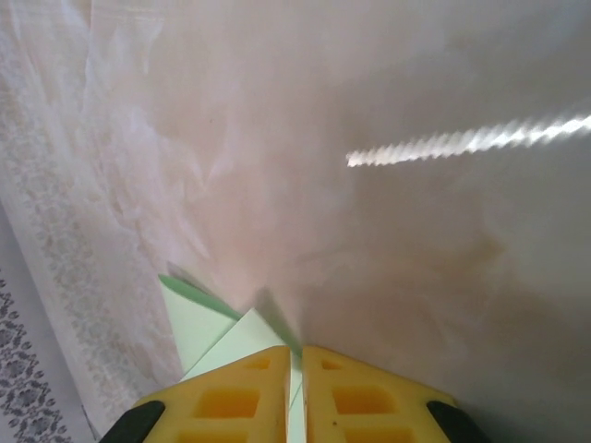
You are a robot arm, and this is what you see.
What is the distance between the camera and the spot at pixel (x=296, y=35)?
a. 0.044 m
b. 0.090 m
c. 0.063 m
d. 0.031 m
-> c
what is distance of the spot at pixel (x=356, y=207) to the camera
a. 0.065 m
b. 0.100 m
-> a
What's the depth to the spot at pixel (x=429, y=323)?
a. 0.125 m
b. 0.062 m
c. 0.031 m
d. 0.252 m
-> b
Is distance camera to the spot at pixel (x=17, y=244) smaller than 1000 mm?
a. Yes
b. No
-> a
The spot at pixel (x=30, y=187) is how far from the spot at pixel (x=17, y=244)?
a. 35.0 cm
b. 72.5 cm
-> a
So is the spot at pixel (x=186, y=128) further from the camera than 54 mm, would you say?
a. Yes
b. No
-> a
